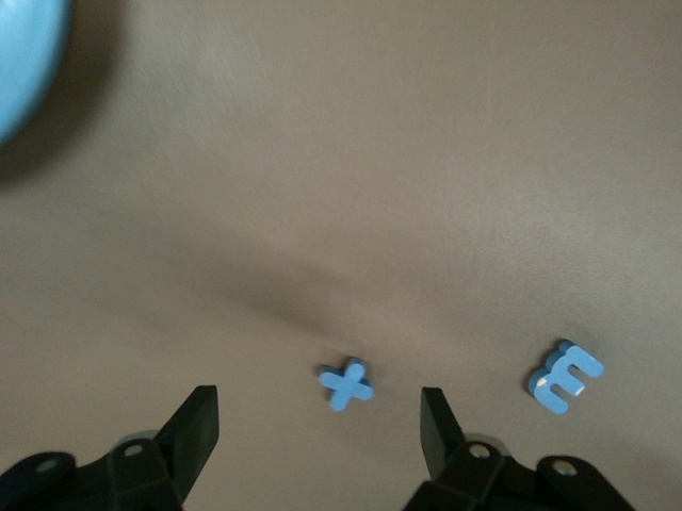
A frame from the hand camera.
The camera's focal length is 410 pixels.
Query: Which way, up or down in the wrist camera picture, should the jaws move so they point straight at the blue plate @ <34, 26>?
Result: up
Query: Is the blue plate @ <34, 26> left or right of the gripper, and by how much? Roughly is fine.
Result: 12 centimetres left
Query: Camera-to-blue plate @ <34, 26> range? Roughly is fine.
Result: 18 centimetres
